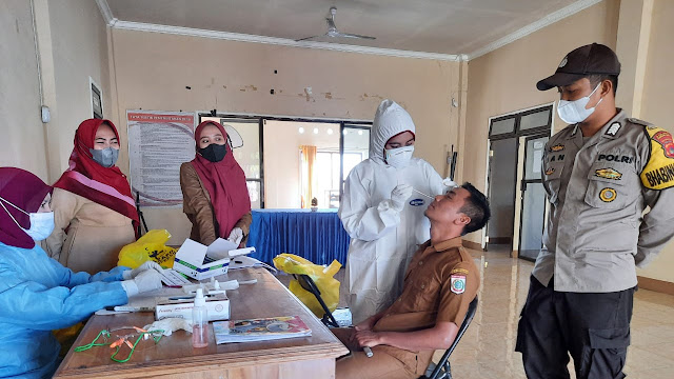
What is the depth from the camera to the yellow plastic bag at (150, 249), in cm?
170.1
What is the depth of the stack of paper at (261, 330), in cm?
100.0
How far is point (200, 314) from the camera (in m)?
0.979
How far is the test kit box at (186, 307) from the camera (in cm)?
109.4
